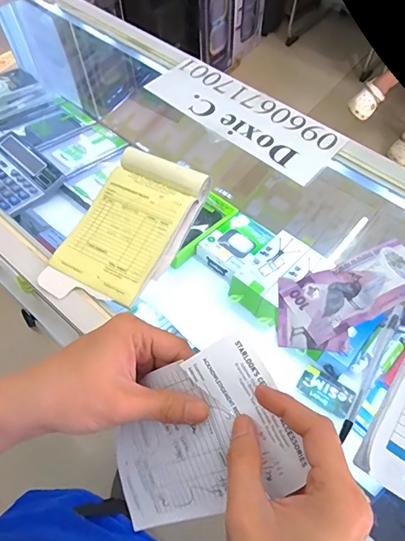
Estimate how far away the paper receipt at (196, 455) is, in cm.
29.4
